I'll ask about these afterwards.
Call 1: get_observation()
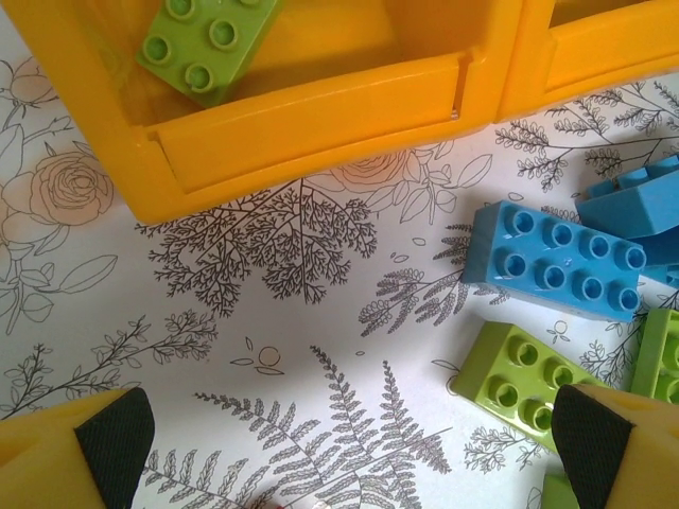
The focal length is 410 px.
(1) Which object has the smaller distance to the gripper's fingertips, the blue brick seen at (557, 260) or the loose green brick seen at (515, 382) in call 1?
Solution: the loose green brick
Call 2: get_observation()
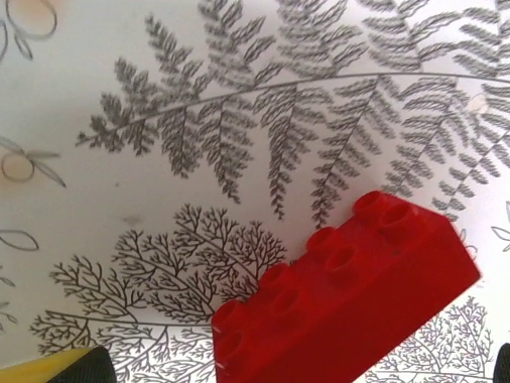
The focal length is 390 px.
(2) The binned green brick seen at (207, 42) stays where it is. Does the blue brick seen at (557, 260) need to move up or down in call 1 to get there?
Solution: up
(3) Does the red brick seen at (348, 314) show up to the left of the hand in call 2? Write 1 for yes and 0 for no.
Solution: 0
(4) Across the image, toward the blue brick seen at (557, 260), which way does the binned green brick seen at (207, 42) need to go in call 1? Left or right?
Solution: right
